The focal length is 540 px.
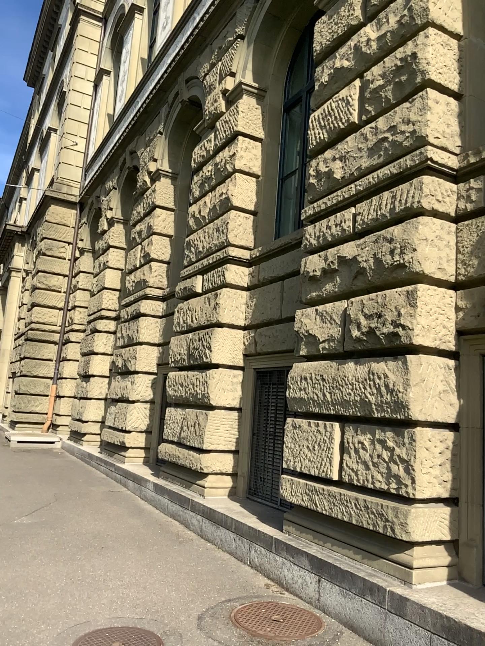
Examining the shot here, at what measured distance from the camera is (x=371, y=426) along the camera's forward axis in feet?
13.0

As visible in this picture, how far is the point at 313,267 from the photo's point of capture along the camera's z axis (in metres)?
4.92

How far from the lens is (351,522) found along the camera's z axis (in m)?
4.00

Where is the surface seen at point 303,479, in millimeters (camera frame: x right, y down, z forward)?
(521, 1384, 4555)

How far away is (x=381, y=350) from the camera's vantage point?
13.3ft

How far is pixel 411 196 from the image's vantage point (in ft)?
13.3

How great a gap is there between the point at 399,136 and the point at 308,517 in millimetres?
3190

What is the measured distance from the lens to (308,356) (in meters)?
4.79

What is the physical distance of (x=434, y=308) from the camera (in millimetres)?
3842

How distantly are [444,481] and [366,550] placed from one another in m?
0.76

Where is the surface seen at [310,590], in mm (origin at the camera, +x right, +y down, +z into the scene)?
(532, 2115, 4145)

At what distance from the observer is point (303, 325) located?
15.9 feet

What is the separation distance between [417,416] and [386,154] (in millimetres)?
2122

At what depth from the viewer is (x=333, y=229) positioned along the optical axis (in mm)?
4801

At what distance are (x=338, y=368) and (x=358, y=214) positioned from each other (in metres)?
1.31

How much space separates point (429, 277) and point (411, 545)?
184cm

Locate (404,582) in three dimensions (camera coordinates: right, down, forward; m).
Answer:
(1.04, 1.72, 3.46)
